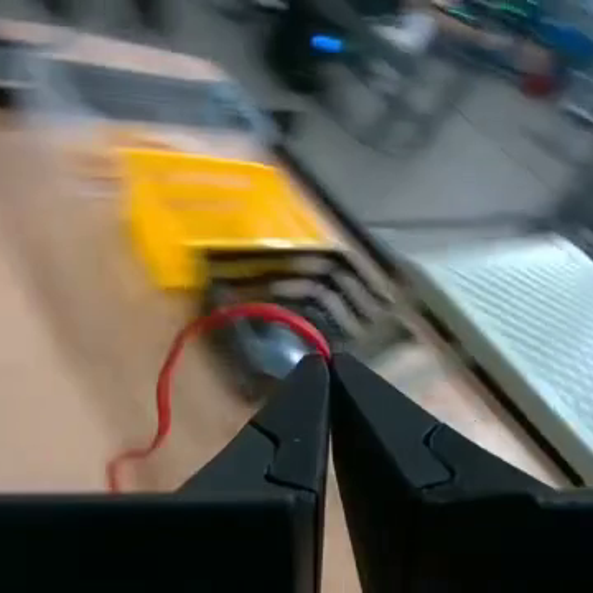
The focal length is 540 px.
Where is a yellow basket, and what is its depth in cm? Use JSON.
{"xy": [211, 205], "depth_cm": 49.3}
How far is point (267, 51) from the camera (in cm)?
347.4
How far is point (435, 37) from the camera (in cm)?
311.1
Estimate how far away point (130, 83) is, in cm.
58.9
